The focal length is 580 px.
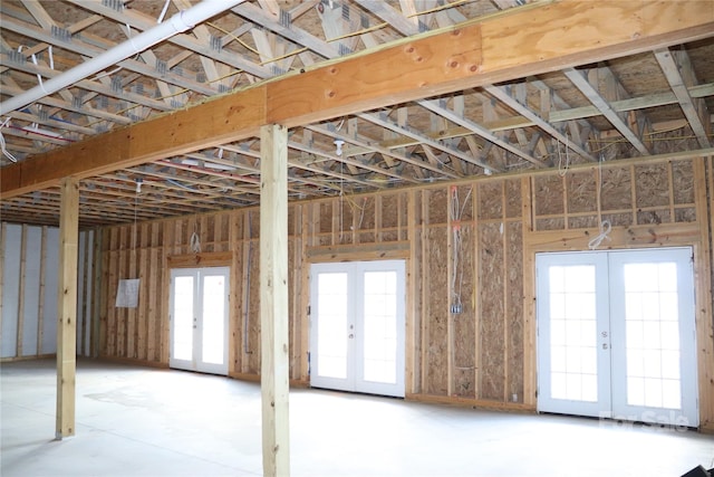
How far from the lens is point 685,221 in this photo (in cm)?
692

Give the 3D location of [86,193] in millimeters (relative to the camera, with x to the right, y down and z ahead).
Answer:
(-4537, -748, 9789)

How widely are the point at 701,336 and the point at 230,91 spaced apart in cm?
583

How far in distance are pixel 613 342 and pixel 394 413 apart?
2.91m

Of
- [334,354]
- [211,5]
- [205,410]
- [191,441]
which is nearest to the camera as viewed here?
[211,5]

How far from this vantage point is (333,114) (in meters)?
4.22

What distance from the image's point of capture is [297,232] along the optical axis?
10.4 m

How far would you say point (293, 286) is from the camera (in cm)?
1024

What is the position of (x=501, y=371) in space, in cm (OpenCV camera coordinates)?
(198, 182, 801)

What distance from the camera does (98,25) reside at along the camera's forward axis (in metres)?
4.36

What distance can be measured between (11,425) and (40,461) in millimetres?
1831

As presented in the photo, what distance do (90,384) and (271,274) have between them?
7.38m

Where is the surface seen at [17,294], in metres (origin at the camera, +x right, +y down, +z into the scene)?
(-7.79, 1.28, 13.38)

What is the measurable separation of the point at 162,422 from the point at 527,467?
4422 millimetres

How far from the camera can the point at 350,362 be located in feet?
30.8

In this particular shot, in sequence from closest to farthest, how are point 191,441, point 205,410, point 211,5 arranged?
point 211,5 < point 191,441 < point 205,410

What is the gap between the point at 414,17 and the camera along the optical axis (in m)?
3.66

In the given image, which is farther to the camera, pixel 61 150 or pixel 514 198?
pixel 514 198

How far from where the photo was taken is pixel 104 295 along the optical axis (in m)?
14.2

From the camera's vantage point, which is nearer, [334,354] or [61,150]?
[61,150]

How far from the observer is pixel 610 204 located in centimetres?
741

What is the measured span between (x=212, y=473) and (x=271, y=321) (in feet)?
6.54
